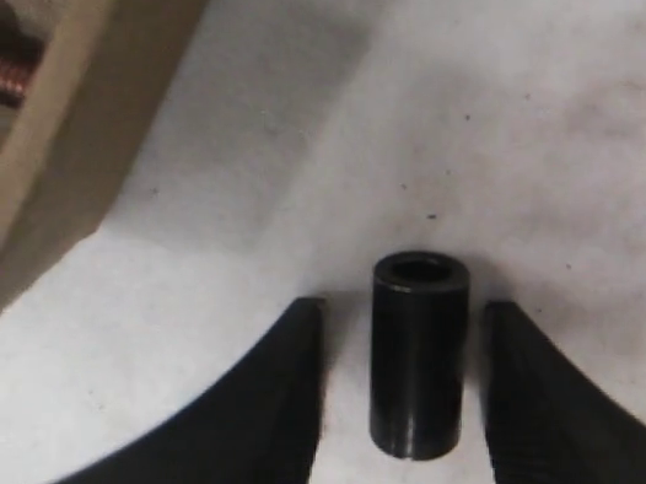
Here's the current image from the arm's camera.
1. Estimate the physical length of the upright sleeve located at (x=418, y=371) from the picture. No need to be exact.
4 centimeters
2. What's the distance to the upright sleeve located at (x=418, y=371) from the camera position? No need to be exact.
11 centimeters
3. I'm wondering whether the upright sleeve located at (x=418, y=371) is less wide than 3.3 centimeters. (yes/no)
Yes
